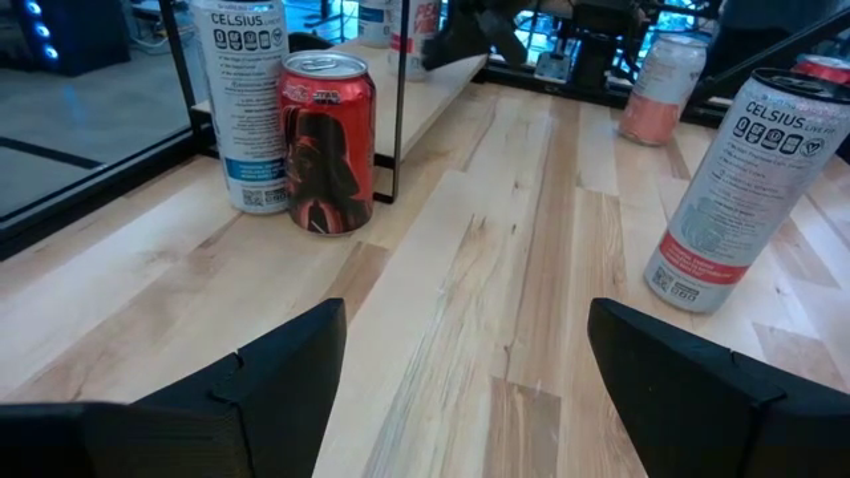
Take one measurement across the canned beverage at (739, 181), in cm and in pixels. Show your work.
True span ~ 5.9 cm
Edge pixels: (705, 156), (787, 216)
Apparent span = sqrt((787 - 705)**2 + (216 - 156)**2) = 102 px
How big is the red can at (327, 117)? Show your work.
True span ~ 13.1 cm
Edge pixels: (327, 51), (327, 234)
Apparent span = 234 - 51 = 183 px
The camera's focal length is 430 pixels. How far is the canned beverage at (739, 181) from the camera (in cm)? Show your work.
Distance = focal length * true span / apparent span = 430 * 5.9 / 102 = 24.9 cm
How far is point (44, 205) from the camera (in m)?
0.314
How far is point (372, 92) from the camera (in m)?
0.289
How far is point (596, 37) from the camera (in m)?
0.635
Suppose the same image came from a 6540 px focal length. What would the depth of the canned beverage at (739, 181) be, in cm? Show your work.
Distance = focal length * true span / apparent span = 6540 * 5.9 / 102 = 378.3 cm
